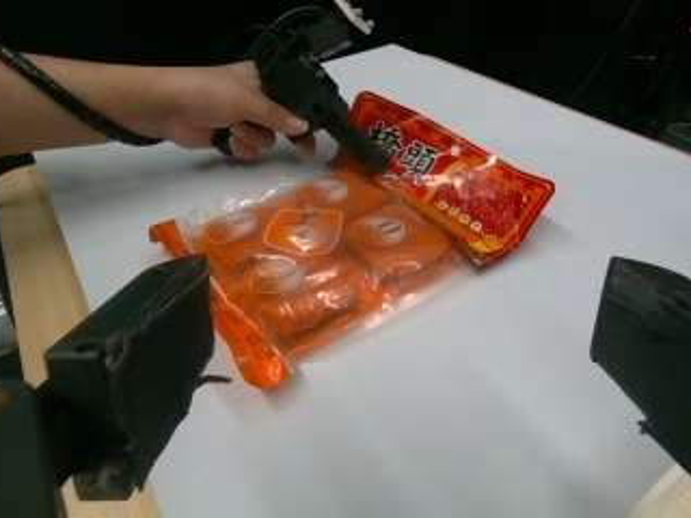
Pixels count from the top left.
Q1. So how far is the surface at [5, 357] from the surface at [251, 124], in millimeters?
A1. Approximately 257 mm.

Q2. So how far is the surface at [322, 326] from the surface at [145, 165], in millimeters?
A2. Approximately 281 mm.

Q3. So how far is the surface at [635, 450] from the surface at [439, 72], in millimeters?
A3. Approximately 510 mm.

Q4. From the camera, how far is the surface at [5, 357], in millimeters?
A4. Around 345 mm.

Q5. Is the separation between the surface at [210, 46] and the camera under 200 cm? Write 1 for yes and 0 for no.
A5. 1

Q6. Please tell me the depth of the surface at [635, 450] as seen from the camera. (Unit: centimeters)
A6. Roughly 22 cm.

